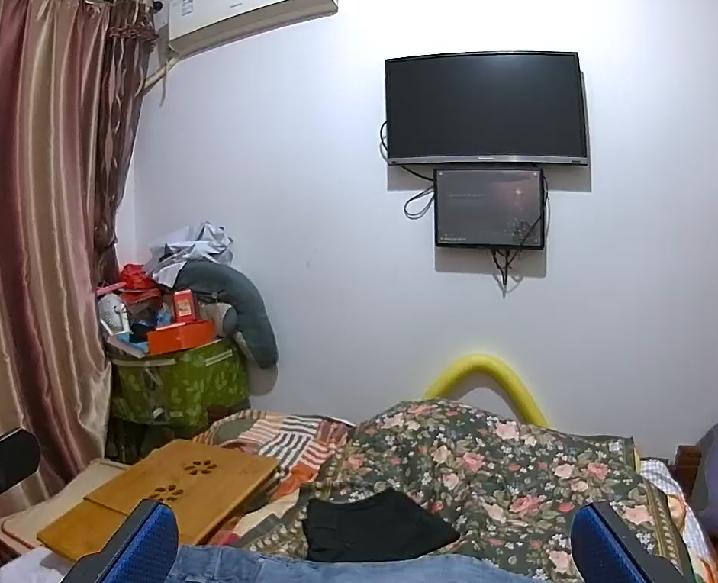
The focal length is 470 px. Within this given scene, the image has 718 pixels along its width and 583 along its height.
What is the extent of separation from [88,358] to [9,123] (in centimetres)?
107.6

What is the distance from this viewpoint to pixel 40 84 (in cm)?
158.6

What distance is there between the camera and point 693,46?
4.356 feet

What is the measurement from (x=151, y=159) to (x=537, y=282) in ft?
6.39

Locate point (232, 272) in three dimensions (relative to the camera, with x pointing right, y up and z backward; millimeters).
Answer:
(-536, 93, -1955)

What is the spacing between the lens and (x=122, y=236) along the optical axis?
87.83 inches

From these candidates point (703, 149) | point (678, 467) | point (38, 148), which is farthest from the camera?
point (38, 148)

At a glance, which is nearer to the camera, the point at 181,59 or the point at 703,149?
the point at 703,149

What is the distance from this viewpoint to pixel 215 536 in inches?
31.60

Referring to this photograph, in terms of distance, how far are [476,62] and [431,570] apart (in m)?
1.69

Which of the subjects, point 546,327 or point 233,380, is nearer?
point 546,327

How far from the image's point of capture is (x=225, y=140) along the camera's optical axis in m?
2.08

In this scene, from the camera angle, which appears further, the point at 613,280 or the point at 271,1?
the point at 271,1

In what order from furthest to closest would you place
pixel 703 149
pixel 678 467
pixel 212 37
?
pixel 212 37, pixel 703 149, pixel 678 467

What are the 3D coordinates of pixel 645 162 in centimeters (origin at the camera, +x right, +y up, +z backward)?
(104.1, 52.6, -147.4)

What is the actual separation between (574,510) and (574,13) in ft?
5.81

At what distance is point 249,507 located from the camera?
3.051 ft

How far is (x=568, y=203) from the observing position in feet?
5.25

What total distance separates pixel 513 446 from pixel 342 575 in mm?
540

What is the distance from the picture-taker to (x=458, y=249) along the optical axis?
69.60 inches

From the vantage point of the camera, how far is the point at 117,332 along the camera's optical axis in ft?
6.00

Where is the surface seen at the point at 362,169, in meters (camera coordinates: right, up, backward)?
(0.013, 0.496, -1.865)

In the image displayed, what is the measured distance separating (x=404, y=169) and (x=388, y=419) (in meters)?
1.08
